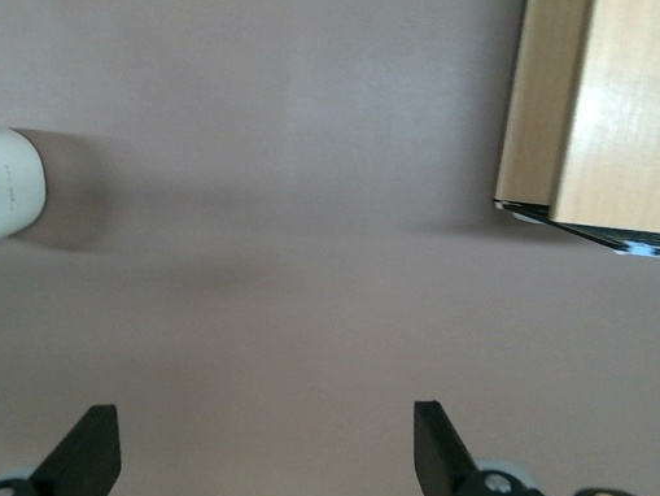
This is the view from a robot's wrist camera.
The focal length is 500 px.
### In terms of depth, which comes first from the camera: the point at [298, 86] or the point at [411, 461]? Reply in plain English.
The nearer one is the point at [298, 86].

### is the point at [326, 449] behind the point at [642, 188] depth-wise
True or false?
true

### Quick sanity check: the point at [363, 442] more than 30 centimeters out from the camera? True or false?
true

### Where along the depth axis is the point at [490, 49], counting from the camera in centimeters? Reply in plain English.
Maybe 55.9 centimeters.

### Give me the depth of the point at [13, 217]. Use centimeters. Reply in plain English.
Around 51.2 centimeters.

